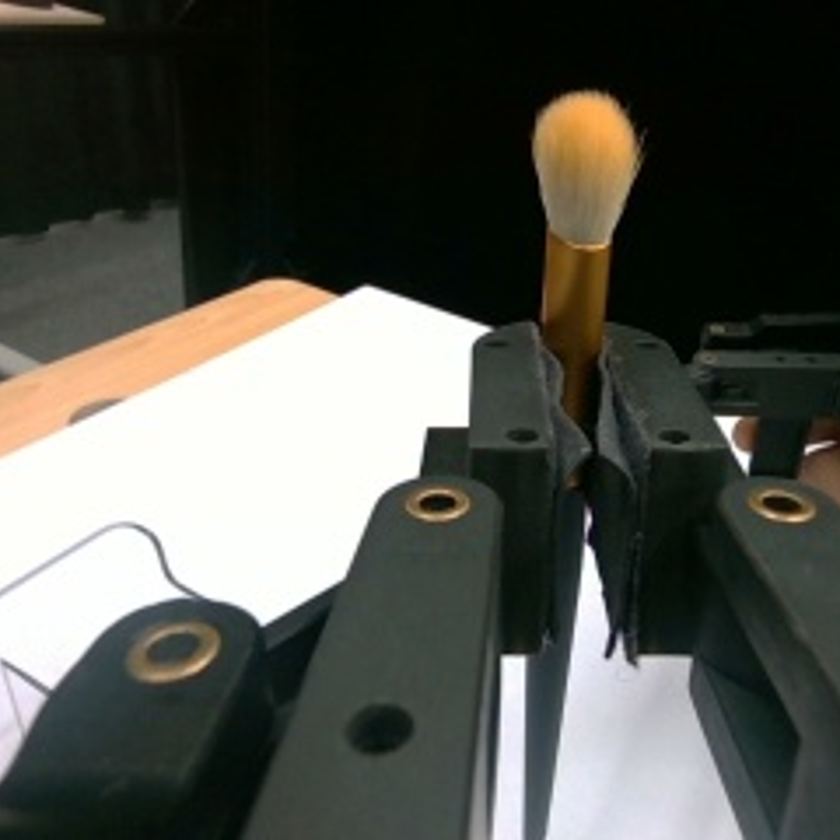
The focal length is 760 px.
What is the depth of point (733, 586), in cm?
7.4
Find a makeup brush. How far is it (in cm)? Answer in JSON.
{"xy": [586, 145], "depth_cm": 9.7}
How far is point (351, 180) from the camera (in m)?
1.320
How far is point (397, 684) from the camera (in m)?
0.054
